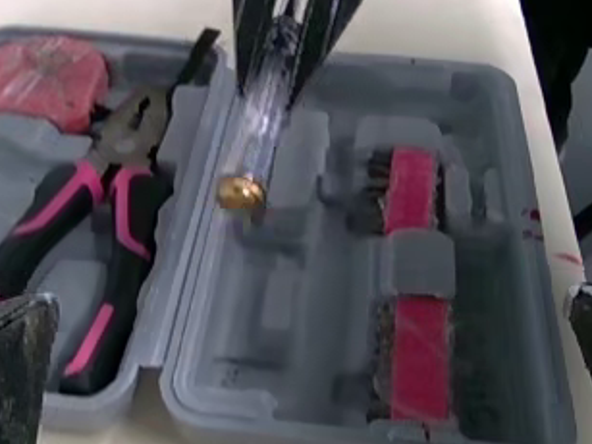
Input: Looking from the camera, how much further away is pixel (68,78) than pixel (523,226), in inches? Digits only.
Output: 2
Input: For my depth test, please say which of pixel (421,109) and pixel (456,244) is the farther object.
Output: pixel (421,109)
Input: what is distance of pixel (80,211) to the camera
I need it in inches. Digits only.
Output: 11
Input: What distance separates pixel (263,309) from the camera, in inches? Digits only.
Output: 10
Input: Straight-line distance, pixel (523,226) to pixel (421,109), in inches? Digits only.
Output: 3
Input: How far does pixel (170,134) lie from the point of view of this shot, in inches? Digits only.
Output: 12
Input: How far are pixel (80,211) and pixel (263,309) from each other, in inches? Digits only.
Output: 3
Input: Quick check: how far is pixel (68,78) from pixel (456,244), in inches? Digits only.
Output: 7
